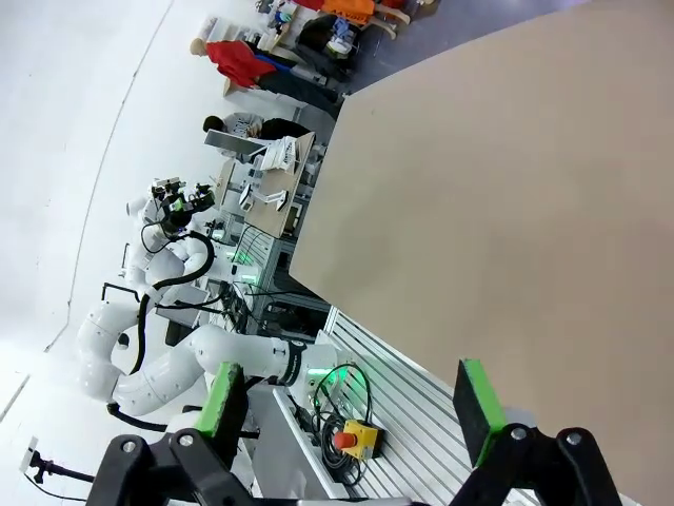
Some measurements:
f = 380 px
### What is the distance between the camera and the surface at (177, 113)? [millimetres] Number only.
3287

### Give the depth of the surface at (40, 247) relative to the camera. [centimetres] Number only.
301.2

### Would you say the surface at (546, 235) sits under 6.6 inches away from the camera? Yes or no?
no

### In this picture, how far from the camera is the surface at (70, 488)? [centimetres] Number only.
160.7

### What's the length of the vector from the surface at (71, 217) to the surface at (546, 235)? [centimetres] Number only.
395.6

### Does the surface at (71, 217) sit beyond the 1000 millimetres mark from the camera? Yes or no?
yes

